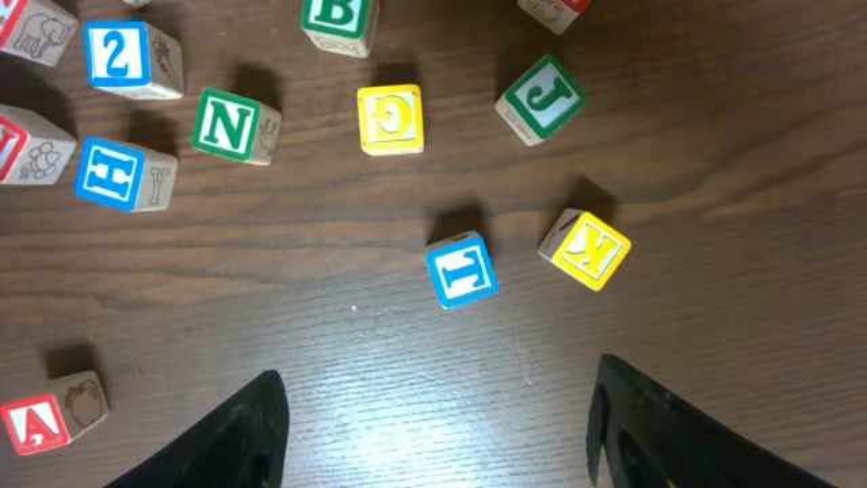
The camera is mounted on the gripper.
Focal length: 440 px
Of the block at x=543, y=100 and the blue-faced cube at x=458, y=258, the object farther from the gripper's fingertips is the block.
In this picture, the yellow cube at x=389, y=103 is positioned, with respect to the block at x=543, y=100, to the left.
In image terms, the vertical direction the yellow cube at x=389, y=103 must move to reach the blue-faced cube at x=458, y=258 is down.
